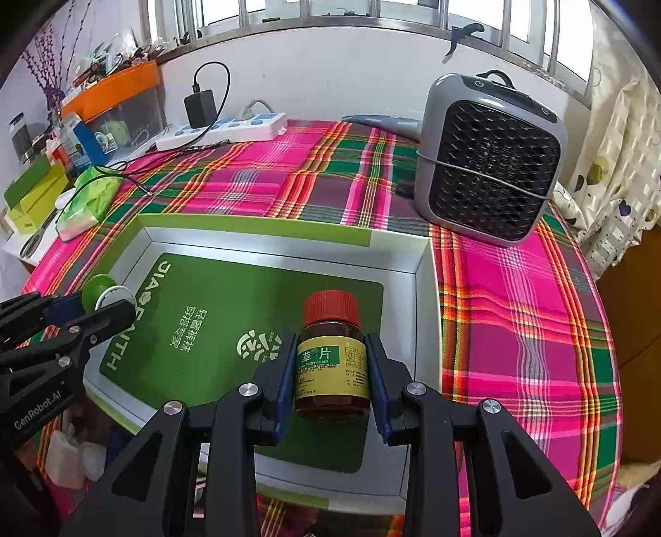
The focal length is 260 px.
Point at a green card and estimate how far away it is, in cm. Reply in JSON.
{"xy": [212, 319], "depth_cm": 14.9}
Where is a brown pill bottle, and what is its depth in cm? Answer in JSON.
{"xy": [331, 357], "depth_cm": 9.4}
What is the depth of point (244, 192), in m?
0.239
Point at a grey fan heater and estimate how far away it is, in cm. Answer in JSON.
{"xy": [492, 146], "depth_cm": 12.8}
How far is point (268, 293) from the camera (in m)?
0.161
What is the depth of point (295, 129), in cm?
35.5
